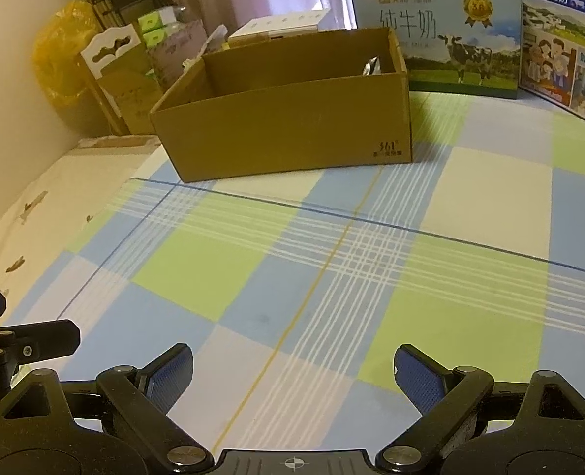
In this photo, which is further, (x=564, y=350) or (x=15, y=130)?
(x=15, y=130)

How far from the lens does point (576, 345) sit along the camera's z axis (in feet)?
0.796

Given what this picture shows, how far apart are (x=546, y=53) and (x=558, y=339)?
479 millimetres

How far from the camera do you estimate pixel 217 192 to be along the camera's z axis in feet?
1.650

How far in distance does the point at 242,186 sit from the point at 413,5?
0.390 m

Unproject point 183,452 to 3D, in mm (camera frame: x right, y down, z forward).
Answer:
(-20, 38, 56)

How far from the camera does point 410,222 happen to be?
15.33 inches

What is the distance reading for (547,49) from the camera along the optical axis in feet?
1.442

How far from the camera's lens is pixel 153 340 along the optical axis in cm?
36.2

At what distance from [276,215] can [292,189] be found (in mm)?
48

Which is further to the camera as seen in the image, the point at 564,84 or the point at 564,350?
the point at 564,84

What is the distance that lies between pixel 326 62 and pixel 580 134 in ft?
1.418

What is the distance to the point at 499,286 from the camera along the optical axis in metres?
0.308

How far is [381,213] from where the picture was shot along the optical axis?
16.05 inches

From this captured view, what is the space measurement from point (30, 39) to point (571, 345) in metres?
2.006

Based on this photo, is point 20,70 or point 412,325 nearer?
point 412,325

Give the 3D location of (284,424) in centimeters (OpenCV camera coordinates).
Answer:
(-0.7, 15.5, 27.9)

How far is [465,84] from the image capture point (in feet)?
1.771

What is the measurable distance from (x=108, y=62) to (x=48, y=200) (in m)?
0.637

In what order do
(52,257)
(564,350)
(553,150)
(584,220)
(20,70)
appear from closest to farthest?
1. (564,350)
2. (584,220)
3. (553,150)
4. (52,257)
5. (20,70)

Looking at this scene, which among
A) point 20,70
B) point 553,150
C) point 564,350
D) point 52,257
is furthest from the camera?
point 20,70

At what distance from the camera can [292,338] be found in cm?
33.3

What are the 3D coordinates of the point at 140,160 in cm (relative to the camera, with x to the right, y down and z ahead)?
(-54.6, -28.4, 123.4)
